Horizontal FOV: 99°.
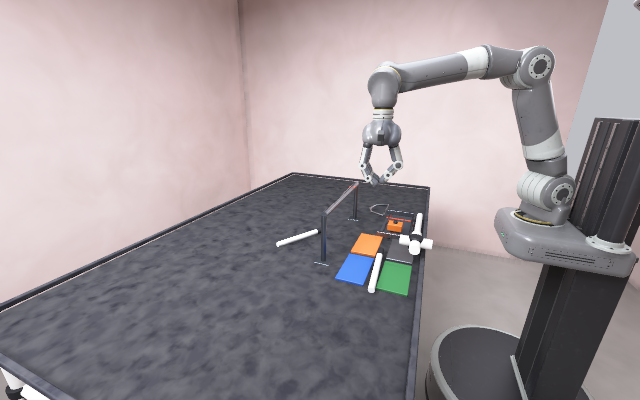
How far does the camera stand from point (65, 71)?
158.0 cm

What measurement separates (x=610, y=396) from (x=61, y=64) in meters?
3.36

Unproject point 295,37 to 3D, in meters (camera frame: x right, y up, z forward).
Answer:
(-0.238, 1.578, 2.668)

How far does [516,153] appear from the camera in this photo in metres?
2.28

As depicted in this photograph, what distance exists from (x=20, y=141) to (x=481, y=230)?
3.33 m

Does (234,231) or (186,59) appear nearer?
(234,231)

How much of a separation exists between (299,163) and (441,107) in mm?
1503

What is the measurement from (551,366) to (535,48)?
3.371ft

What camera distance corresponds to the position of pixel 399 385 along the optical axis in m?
0.59

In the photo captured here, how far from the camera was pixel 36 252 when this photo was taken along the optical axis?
1566mm

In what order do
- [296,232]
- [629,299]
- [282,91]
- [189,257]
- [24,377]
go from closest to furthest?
[24,377] < [189,257] < [296,232] < [629,299] < [282,91]

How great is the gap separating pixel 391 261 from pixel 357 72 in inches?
81.19

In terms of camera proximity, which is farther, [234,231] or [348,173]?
[348,173]

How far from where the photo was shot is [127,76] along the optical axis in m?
1.90

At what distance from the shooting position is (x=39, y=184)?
5.049 ft

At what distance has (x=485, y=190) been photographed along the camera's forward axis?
2.45 metres

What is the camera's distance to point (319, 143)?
2.90 meters

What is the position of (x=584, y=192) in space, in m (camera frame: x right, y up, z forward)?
(0.831, 0.024, 0.863)

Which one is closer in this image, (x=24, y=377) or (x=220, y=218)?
(x=24, y=377)

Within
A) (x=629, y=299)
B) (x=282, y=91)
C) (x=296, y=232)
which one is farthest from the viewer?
(x=282, y=91)

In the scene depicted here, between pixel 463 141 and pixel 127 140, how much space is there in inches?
104.67

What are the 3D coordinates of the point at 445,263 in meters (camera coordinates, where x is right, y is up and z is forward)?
(1.117, -0.565, 2.446)

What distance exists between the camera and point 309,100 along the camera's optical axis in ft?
9.19
